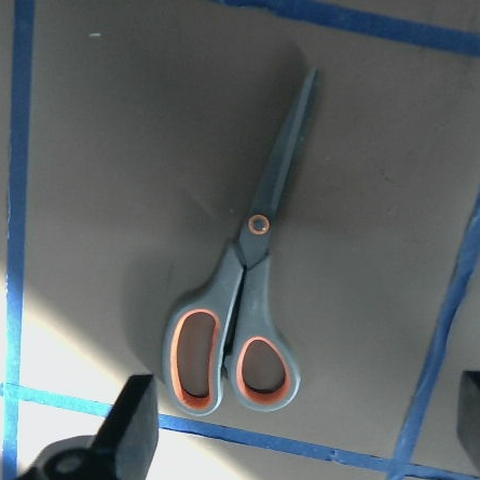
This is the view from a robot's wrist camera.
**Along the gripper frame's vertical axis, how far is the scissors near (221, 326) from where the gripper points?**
Down 21 mm.

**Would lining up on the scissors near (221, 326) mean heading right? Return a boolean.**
False

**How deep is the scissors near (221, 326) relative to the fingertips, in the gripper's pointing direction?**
109 mm.

